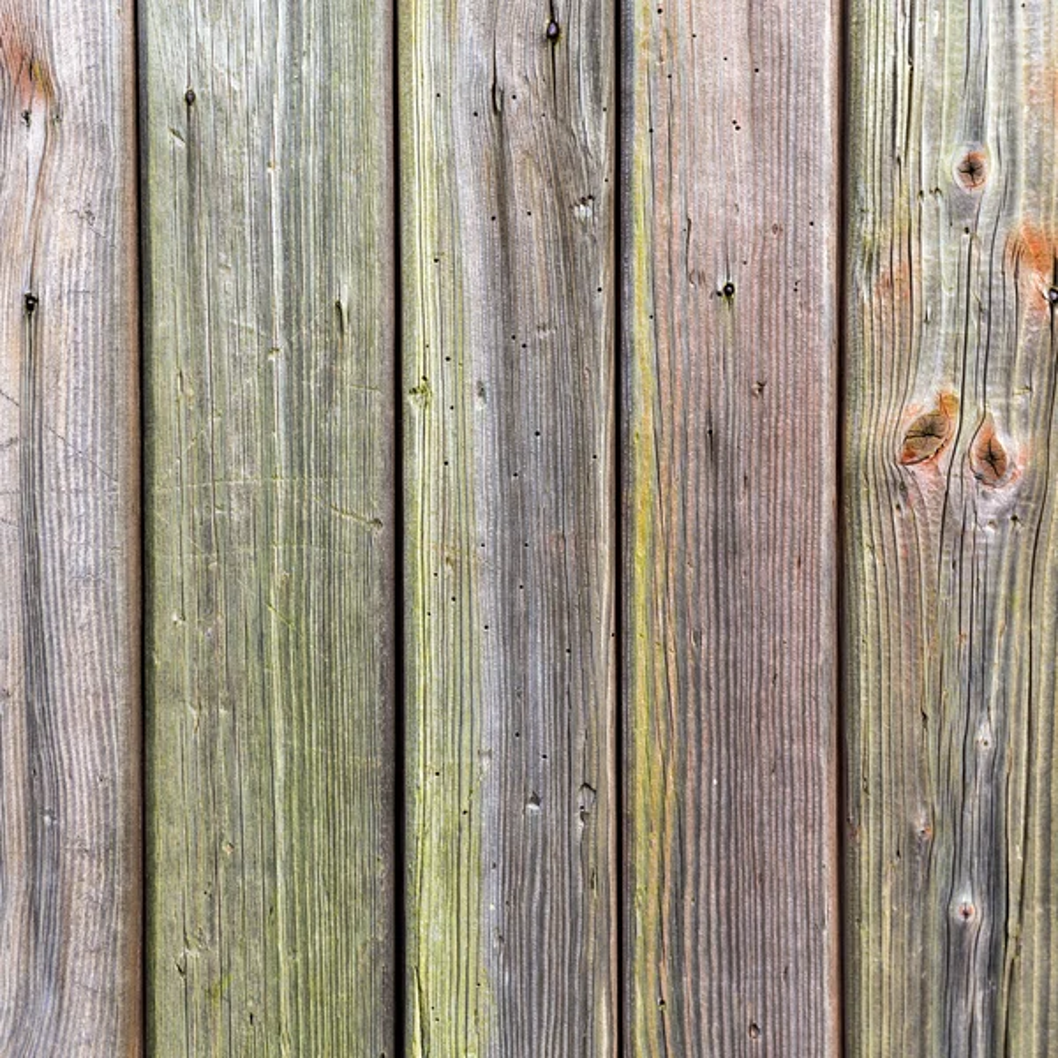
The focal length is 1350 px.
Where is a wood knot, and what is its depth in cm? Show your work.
Location: (988, 455)
Opposite edges: (984, 417), (993, 487)
Apparent size = √((993 - 984)² + (487 - 417)²) = 71 px
Physical size ≈ 3.6 cm
Distance from the camera = focal length · physical size / apparent size = 1350 · 3.6 / 71 = 68.5 cm
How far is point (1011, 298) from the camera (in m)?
0.68
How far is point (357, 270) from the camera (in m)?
0.74
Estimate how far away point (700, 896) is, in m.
0.71
